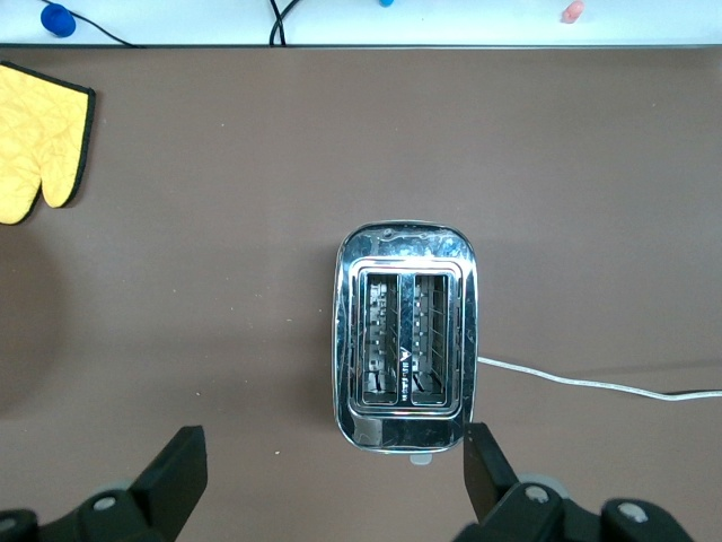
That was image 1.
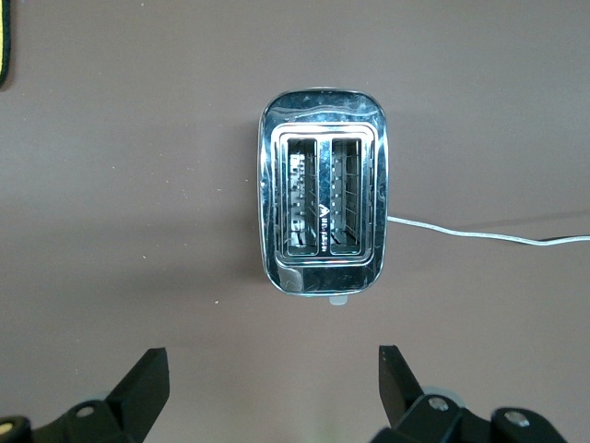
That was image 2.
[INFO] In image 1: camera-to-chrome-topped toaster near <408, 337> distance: 18 in
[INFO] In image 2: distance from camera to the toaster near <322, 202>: 17 in
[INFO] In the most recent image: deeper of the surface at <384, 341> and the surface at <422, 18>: the surface at <384, 341>
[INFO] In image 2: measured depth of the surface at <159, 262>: 24 in
